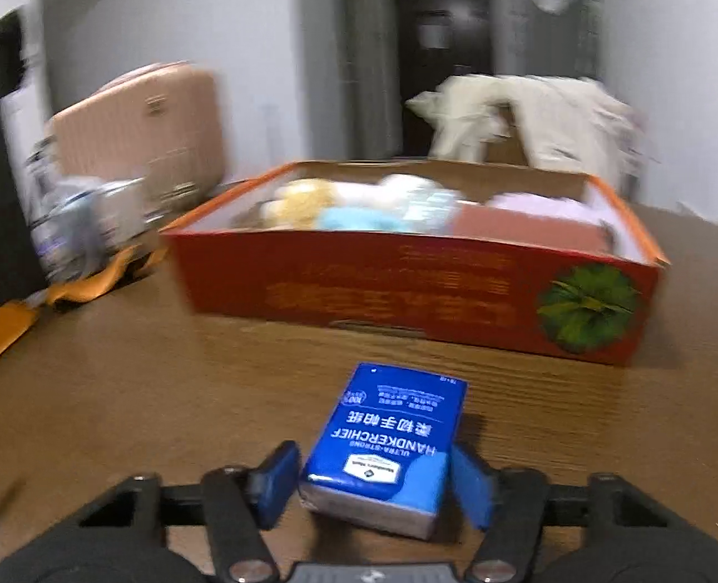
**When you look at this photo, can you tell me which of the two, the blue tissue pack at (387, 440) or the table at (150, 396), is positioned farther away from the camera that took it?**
The table.

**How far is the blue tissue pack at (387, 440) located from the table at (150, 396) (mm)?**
About 169 millimeters.

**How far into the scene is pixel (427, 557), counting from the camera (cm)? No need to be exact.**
About 13 centimeters.

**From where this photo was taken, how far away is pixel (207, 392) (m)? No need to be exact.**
About 0.23 meters.

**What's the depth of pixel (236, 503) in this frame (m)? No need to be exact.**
About 0.07 meters.

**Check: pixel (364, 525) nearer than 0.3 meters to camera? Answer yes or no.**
Yes.

